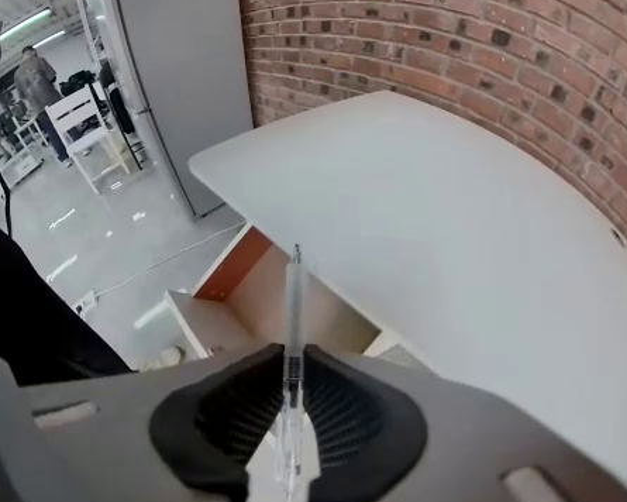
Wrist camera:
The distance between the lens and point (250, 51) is 79.0cm.
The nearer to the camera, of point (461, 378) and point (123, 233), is point (461, 378).
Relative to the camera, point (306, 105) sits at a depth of 82.2cm.
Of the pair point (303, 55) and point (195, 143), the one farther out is point (195, 143).
